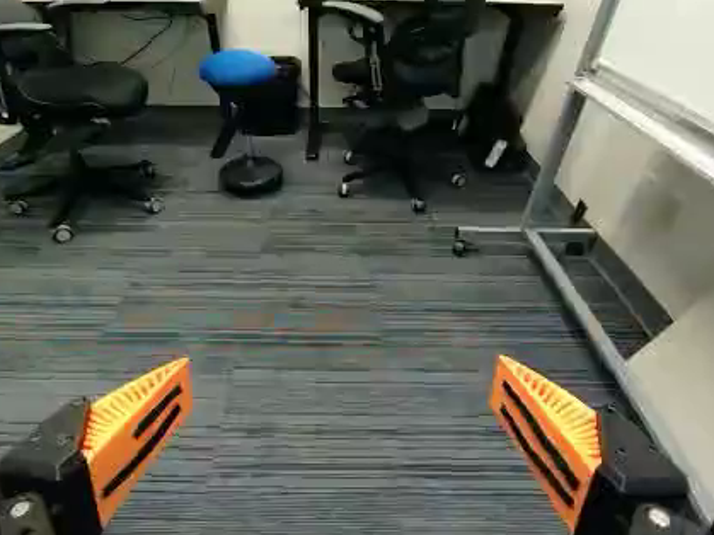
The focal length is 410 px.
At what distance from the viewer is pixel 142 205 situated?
185.8 cm

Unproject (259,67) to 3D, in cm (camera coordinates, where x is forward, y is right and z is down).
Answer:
(164.2, -40.0, -82.1)

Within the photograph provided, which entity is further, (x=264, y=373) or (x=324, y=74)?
(x=324, y=74)

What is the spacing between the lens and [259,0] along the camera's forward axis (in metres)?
2.343

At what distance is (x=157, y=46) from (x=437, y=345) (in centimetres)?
247.0

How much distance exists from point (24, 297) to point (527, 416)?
5.627ft

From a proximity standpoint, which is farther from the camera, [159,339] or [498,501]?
[159,339]

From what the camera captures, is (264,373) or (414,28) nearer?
(264,373)

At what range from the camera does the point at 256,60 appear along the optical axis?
166.0 centimetres

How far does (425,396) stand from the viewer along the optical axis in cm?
115.4

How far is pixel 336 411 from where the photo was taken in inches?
43.21

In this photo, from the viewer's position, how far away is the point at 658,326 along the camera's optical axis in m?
1.329

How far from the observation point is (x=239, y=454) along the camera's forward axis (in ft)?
3.236

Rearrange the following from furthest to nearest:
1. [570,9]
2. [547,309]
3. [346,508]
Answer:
[570,9] → [547,309] → [346,508]

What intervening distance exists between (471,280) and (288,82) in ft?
5.548

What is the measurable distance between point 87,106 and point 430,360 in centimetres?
148.1

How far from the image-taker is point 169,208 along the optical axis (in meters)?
1.843

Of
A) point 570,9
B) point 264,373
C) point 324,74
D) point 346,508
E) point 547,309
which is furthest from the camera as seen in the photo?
point 324,74

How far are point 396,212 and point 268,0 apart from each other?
153.3 cm

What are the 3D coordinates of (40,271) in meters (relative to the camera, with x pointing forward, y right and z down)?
(1.448, -1.205, 0.013)

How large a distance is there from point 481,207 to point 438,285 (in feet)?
2.134

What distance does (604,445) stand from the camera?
0.418ft

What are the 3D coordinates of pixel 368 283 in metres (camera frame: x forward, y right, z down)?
(1.511, 0.040, 0.057)
